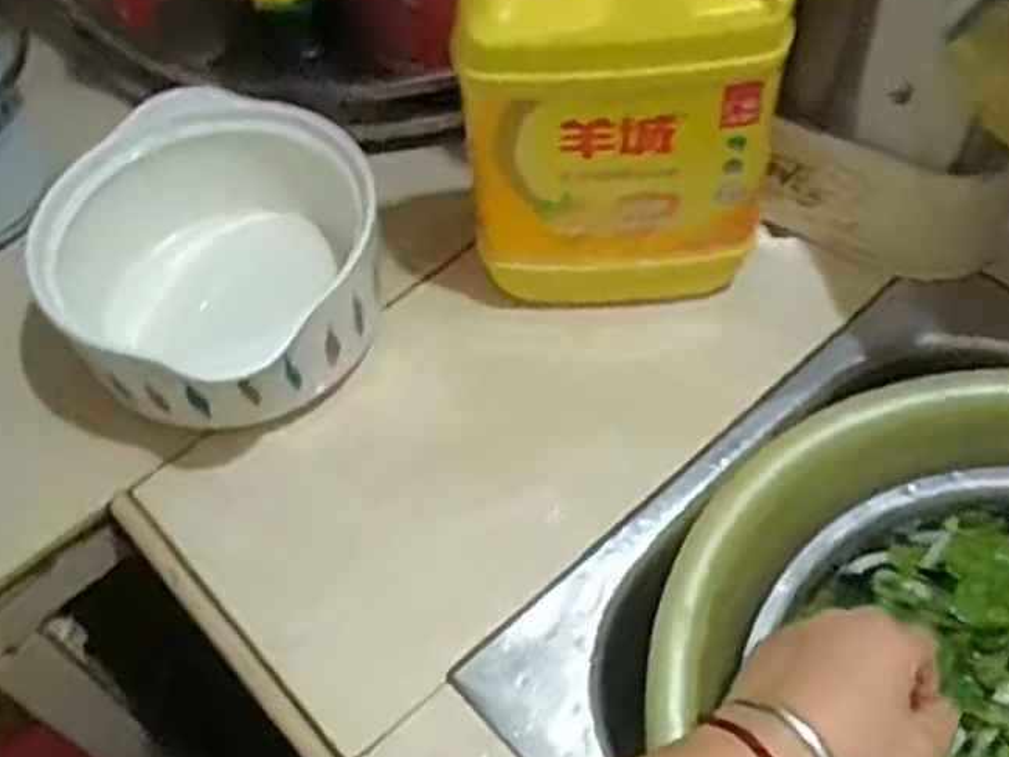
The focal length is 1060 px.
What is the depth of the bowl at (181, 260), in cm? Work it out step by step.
Edges: (24, 258), (378, 258)
True size ≈ 18.6 cm
Apparent size = 378 − 24 = 354 px
Depth = focal length × true size ÷ apparent size = 1060 × 18.6 ÷ 354 = 55.7 cm
